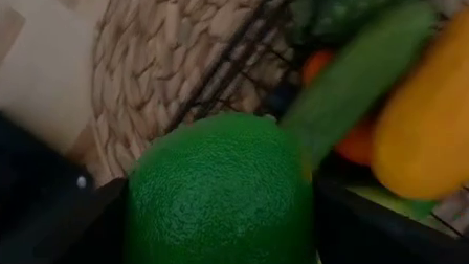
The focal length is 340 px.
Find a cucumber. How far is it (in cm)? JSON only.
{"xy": [380, 53], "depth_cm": 16.0}
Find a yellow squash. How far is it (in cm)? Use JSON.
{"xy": [450, 121], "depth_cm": 15.5}
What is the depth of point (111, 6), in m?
0.283
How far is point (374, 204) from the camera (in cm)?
8.4
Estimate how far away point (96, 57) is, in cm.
29.4
